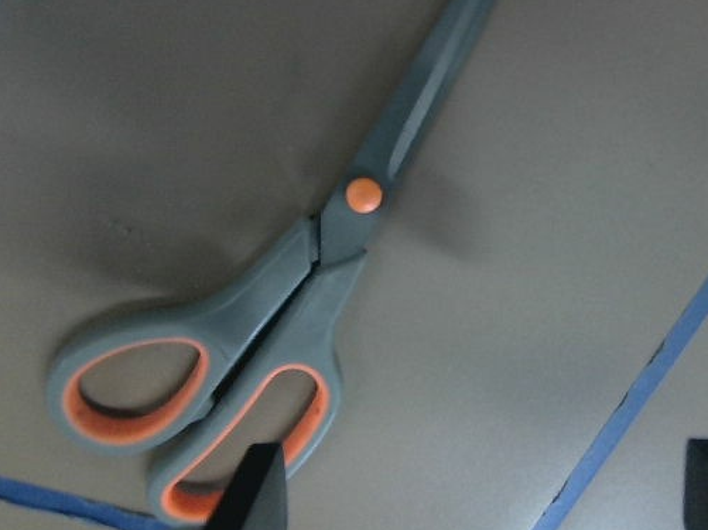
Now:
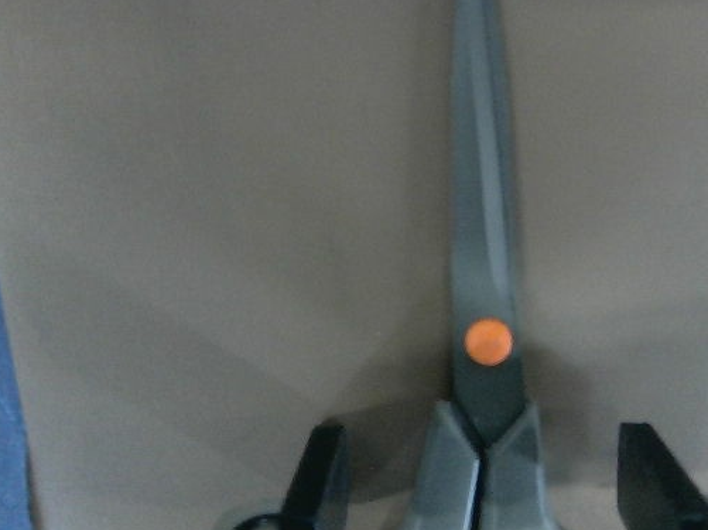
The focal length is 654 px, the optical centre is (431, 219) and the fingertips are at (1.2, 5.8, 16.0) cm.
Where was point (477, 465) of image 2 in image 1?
[305, 273]
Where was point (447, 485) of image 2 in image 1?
[278, 274]
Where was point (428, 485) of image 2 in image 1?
[267, 268]
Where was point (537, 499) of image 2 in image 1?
[332, 317]
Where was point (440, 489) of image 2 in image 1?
[271, 275]
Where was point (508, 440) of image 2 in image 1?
[337, 271]
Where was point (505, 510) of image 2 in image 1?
[307, 312]
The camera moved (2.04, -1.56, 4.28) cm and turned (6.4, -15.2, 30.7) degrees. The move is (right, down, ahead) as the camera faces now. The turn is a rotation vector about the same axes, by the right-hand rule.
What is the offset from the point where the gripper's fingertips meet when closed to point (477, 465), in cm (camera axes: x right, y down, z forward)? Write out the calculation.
Same point in image 1: (305, 273)
Lens distortion: small
With the camera's turn undone = (305, 273) rotated by (-6.4, 15.2, -30.7) degrees = (536, 356)
Parallax in y = 356 - 465 = -109 px
Pixels from centre = 356 - 219 = 137 px
Depth = (focal length · move down - pixels from centre · move ahead) / parallax = (654 · (-1.56) - 137 · 4.28) / (-109) = (-1020.24 - 586.36) / (-109) = -1606.6 / (-109) = 14.7 cm
Right of the camera = (x - centre x) · depth / focal length = (477 - 431) · 14.7 / 654 = 1.0 cm
Down from the camera = (y - centre y) · depth / focal length = (465 - 219) · 14.7 / 654 = 5.5 cm
Offset = (right, down, depth) - fingertips = (1.0, 5.5, 14.7) - (1.2, 5.8, 16.0) = (-0.2, -0.3, -1.3) cm
Would the fingertips close on that exact spot? yes
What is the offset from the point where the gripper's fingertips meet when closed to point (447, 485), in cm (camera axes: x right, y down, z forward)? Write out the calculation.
Same point in image 1: (278, 274)
Lens distortion: small
With the camera's turn undone = (278, 274) rotated by (-6.4, 15.2, -30.7) degrees = (514, 369)
Parallax in y = 369 - 485 = -116 px
Pixels from centre = 369 - 219 = 150 px
Depth = (focal length · move down - pixels from centre · move ahead) / parallax = (654 · (-1.56) - 150 · 4.28) / (-116) = (-1020.24 - 642) / (-116) = -1662.24 / (-116) = 14.3 cm
Right of the camera = (x - centre x) · depth / focal length = (447 - 431) · 14.3 / 654 = 0.3 cm
Down from the camera = (y - centre y) · depth / focal length = (485 - 219) · 14.3 / 654 = 5.8 cm
Offset = (right, down, depth) - fingertips = (0.3, 5.8, 14.3) - (1.2, 5.8, 16.0) = (-0.9, 0.0, -1.7) cm
Would the fingertips close on that exact spot? yes
